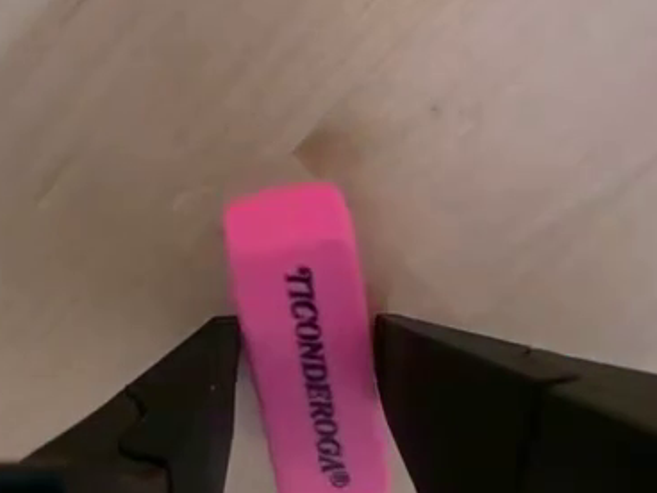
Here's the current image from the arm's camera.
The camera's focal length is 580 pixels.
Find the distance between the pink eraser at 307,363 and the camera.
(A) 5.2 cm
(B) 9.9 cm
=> (B) 9.9 cm
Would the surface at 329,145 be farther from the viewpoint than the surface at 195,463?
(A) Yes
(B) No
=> (A) Yes
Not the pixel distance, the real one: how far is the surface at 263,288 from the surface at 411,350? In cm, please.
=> 2.5 cm
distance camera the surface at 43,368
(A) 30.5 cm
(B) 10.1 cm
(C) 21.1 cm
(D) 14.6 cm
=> (B) 10.1 cm
